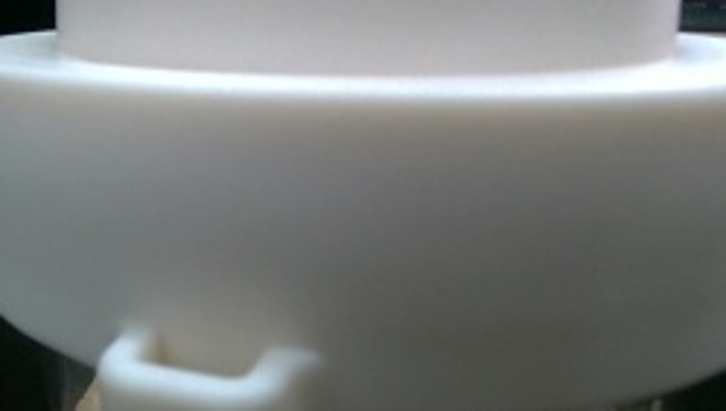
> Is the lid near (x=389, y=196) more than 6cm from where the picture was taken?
No
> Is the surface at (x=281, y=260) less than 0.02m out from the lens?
No
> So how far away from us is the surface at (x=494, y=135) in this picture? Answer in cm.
4.5cm or so.
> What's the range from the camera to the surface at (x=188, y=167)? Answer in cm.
4.5cm.
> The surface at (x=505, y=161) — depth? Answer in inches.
Around 1.8in.
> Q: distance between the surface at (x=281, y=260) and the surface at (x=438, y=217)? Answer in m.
Straight line: 0.012m.
